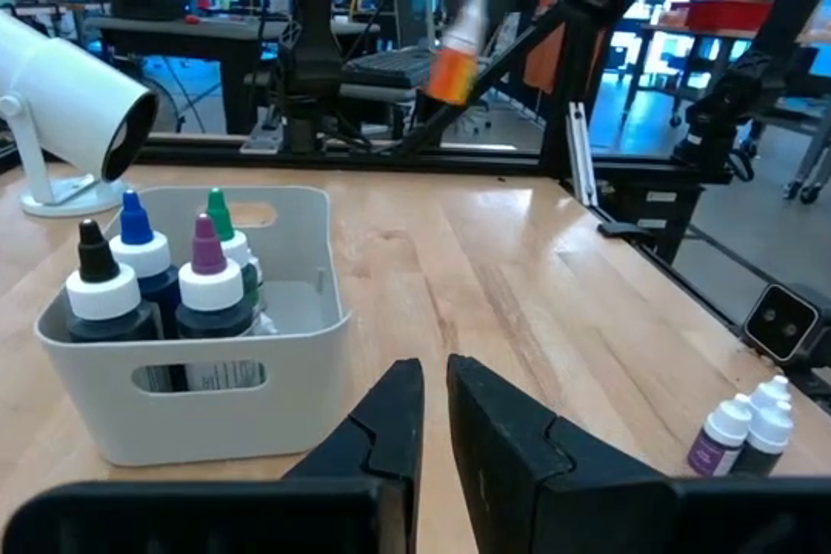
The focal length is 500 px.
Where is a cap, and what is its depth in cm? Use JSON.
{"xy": [771, 428], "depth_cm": 25.3}
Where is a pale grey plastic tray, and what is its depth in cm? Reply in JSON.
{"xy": [153, 428], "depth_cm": 24.1}
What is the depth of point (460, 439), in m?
0.09
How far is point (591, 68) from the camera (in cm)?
68.7
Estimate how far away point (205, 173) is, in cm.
67.9
